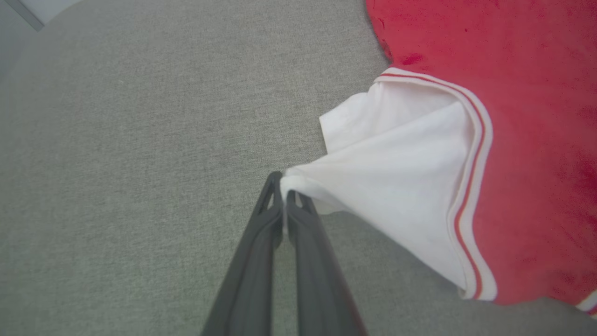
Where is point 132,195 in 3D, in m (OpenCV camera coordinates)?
(-0.115, 0.024, 0.155)

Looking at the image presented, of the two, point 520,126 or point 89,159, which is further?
point 89,159

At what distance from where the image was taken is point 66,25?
289 mm

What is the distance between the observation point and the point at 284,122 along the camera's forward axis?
168mm

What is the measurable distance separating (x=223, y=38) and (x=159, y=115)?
95mm

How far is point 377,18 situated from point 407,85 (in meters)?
0.086

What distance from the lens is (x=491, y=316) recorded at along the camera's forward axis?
11.9cm

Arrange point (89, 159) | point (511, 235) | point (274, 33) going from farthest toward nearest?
point (274, 33)
point (89, 159)
point (511, 235)

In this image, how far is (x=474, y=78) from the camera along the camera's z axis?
0.166 m

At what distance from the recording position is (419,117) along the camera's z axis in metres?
0.145

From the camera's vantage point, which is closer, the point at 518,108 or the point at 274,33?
the point at 518,108

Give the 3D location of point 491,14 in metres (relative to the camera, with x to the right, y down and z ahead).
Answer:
(0.177, -0.135, 0.199)

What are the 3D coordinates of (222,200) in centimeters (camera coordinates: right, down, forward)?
(-5.0, 2.6, 15.0)

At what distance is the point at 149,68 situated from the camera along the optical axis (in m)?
0.206

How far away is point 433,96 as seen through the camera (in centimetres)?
15.5

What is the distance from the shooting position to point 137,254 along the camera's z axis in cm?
14.0

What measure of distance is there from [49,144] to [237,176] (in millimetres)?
173

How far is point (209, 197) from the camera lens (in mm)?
151

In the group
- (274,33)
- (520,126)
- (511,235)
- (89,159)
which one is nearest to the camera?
(511,235)

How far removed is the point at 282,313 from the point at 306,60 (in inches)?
7.13

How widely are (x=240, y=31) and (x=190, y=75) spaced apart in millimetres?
67

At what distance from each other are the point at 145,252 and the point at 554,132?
0.887ft
